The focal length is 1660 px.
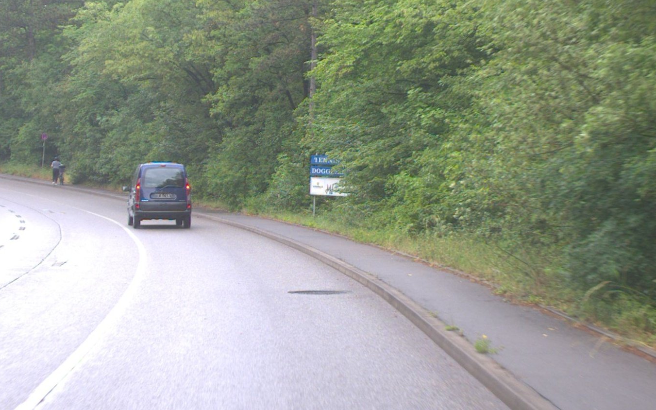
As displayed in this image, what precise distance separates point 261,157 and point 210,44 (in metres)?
6.13

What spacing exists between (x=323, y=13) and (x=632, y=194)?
40367mm

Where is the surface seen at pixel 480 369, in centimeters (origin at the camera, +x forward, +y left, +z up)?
(1311, -119, -128)

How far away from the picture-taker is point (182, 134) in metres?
74.3

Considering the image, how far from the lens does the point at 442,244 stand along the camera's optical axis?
28.0 metres

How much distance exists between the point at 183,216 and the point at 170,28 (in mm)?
19220

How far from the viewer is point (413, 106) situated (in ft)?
129

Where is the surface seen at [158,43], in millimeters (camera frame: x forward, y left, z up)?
(62858, 6416, 6052)

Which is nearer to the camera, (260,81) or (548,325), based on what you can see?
(548,325)

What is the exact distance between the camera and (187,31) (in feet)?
209

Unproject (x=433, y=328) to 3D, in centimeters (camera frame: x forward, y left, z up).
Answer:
(1639, -103, -121)

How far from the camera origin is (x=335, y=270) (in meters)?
26.6

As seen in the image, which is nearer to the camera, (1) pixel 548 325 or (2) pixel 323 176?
(1) pixel 548 325

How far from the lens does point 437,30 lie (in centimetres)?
3611

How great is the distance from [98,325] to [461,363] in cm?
479

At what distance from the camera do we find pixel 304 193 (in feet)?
171

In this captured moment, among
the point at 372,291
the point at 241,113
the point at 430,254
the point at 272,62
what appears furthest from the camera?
the point at 241,113

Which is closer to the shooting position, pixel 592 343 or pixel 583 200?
pixel 592 343

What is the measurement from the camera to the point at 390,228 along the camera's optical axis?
3670 cm

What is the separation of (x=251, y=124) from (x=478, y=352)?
1924 inches

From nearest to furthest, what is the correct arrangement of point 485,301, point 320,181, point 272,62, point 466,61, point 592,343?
point 592,343, point 485,301, point 466,61, point 320,181, point 272,62

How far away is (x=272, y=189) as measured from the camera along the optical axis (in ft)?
183

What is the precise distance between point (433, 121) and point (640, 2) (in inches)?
571
